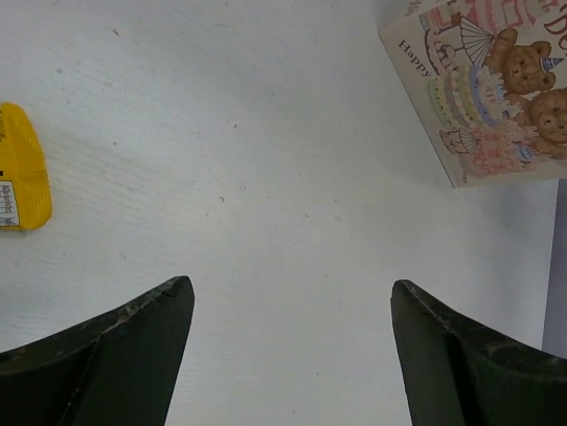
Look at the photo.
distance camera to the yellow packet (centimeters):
20.6
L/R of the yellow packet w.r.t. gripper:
left
